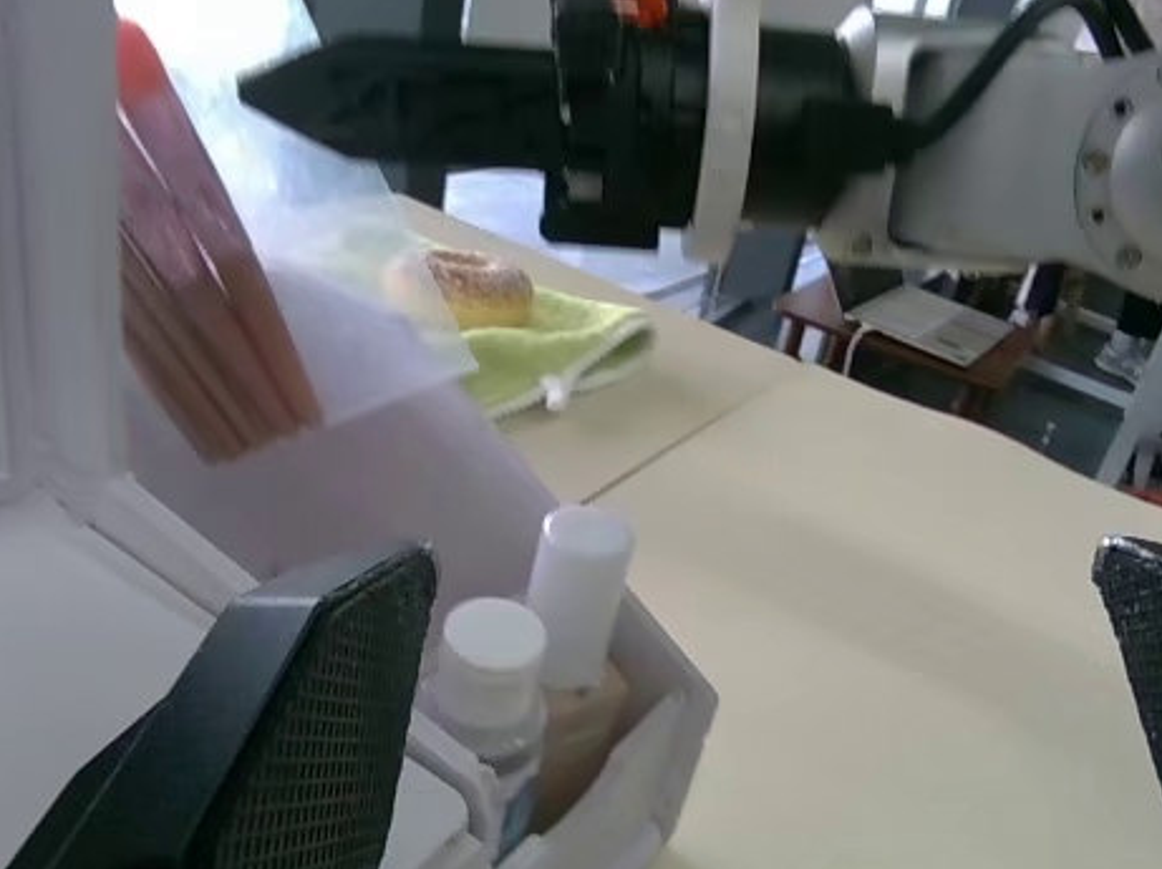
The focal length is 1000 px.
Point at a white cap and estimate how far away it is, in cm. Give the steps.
Position in the image: (583, 557)
Endpoints: (553, 685), (594, 509)
Span in pixels = sqrt((594 - 553)^2 + (685 - 509)^2) = 181 px
Actual span: about 4.7 cm
Distance from the camera = focal length * actual span / span in pixels = 1000 * 4.7 / 181 = 26.0 cm
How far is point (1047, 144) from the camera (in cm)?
23.4
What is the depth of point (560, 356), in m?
0.558
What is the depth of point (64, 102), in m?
0.157
